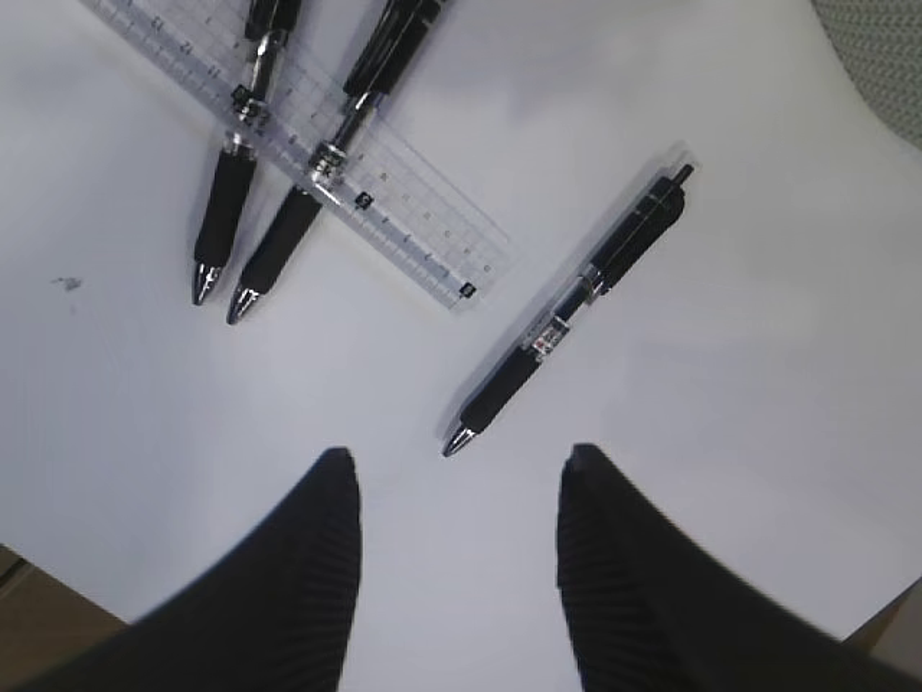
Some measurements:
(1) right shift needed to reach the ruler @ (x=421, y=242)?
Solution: Nope.
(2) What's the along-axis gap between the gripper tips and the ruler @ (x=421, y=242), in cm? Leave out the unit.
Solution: 14.8
